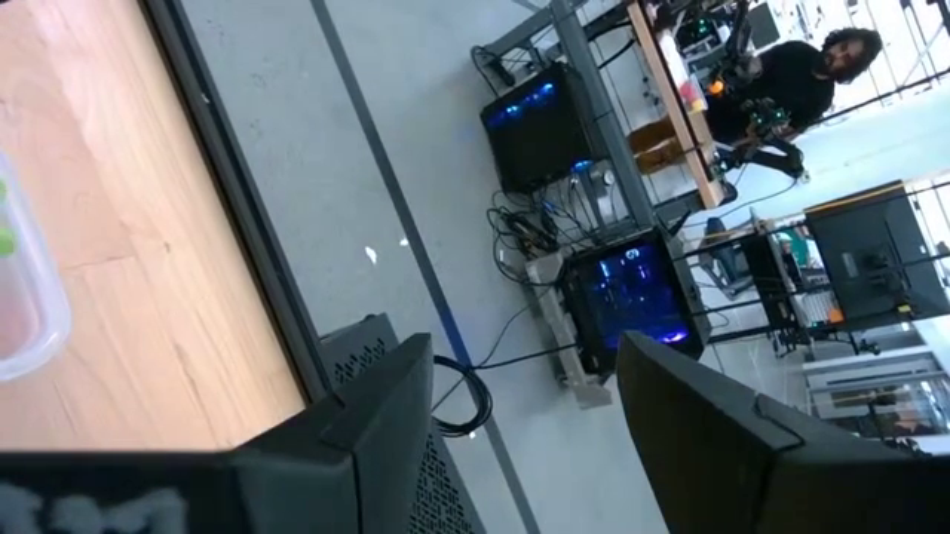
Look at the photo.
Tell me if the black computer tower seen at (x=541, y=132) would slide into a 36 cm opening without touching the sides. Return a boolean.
false

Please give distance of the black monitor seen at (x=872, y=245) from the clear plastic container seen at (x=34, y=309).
263 cm

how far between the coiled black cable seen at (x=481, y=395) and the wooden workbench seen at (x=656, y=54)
160 cm

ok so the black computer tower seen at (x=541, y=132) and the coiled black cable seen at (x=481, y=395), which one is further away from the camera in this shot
the black computer tower

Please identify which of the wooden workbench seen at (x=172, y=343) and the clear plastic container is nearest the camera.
the clear plastic container

